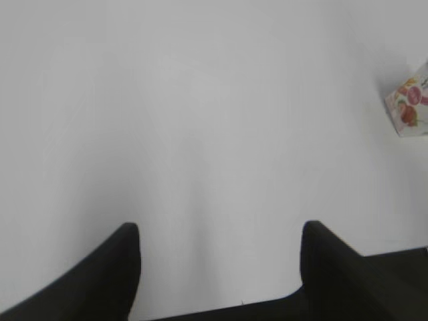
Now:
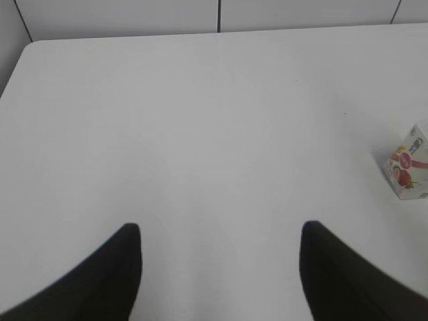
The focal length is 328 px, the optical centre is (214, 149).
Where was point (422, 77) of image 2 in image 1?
out of view
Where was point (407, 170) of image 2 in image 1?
[414, 106]
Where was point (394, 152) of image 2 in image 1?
[403, 85]
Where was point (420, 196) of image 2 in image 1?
[423, 134]
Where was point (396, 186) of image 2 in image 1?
[398, 123]
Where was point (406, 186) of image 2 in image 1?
[410, 124]
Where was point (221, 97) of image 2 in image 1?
[204, 11]
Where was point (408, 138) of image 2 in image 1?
[422, 71]
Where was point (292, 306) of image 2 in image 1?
[280, 252]
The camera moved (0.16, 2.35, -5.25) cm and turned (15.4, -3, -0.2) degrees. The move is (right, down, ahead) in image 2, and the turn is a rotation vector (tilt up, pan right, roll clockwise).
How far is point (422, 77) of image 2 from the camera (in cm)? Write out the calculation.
In image 1: out of view, so can't triangulate
Estimated depth ≈ 58.9 cm
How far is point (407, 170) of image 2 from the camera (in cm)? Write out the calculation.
In image 1: (414, 106)
Lens distortion: small
With the camera's turn undone = (414, 106) rotated by (-15.4, 3, 0.2) degrees = (439, 196)
Shift in x = 439 − 407 = 32 px
Pixels from centre = 439 − 214 = 225 px
Depth = (focal length × move right − pixels from centre × move ahead) / shift = (328 × 0.16 − 225 × (-5.25)) / 32 = (52.48 − (-1181.25)) / 32 = 1233.73 / 32 = 38.6 cm
